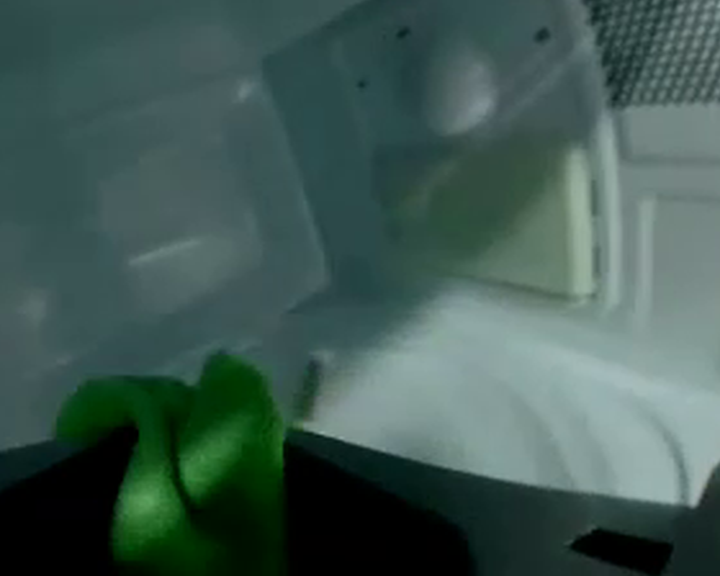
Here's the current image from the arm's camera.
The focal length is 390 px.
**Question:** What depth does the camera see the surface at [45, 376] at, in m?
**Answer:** 0.182m

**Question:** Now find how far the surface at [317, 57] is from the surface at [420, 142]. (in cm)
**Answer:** 7.8cm

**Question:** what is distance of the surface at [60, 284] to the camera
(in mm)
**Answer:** 179mm

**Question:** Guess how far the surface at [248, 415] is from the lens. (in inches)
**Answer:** 3.7in

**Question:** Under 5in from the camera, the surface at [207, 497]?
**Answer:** yes

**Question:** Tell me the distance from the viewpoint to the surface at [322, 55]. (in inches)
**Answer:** 8.0in

